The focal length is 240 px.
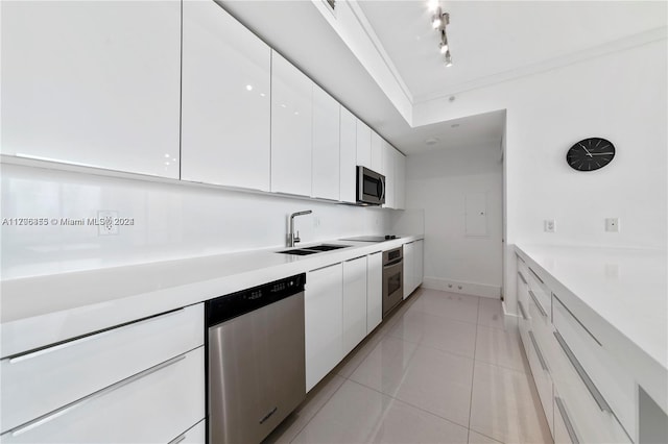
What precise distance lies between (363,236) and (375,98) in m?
1.78

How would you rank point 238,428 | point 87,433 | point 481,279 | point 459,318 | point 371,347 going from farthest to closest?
point 481,279 → point 459,318 → point 371,347 → point 238,428 → point 87,433

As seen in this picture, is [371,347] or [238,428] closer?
[238,428]

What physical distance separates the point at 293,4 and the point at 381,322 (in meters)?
2.66

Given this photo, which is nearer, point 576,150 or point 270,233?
point 270,233

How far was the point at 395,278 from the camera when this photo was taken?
2.80 m

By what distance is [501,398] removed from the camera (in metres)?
1.52

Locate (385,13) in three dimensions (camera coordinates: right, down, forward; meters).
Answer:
(0.38, -1.54, 1.76)

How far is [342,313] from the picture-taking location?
70.2 inches

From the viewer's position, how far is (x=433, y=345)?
218 centimetres

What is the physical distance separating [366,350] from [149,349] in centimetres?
178

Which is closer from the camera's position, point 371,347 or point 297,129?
point 297,129

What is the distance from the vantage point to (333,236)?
8.89 ft

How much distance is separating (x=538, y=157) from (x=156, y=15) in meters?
3.16

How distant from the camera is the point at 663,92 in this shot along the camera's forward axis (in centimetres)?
199

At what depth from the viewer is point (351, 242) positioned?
2520 mm

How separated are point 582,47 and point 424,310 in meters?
3.05

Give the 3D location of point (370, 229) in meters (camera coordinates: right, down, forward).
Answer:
(0.54, 0.12, 3.60)

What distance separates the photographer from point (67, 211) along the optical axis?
3.20 feet

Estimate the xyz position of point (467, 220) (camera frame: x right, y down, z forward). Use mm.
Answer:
(2101, -25, 3770)

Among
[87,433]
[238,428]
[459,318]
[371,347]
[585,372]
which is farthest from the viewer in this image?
[459,318]

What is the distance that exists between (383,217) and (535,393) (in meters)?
2.81

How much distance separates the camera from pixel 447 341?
2250mm
